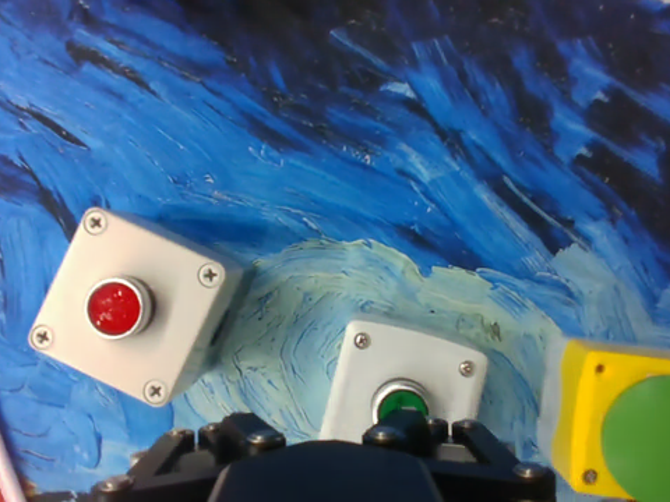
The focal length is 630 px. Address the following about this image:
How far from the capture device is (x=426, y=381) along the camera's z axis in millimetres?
302

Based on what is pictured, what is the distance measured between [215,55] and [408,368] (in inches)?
8.64

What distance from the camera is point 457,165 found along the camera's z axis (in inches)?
14.74

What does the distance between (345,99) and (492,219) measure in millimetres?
113

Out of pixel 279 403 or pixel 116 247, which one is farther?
pixel 279 403

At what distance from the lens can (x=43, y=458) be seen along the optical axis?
382mm

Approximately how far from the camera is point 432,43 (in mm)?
375

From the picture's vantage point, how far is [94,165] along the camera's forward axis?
15.08 inches

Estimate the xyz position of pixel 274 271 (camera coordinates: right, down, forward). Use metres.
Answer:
(-0.036, 0.012, 0.378)

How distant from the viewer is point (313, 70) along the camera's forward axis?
377 mm

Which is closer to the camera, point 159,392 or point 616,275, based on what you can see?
point 159,392

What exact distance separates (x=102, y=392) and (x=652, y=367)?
30.3 cm

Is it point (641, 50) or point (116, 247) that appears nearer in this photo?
point (116, 247)

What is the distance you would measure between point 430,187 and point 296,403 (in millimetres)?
151

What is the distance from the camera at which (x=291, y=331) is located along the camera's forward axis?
377mm

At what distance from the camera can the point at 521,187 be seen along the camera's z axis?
1.221 feet

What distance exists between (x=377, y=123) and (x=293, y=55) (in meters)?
0.065

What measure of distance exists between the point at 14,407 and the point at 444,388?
0.854 ft

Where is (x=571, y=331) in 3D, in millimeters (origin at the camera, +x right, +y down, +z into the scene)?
(139, 47, 371)

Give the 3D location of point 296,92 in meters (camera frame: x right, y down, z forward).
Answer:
(-0.023, -0.095, 0.378)

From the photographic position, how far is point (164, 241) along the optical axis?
11.73 inches
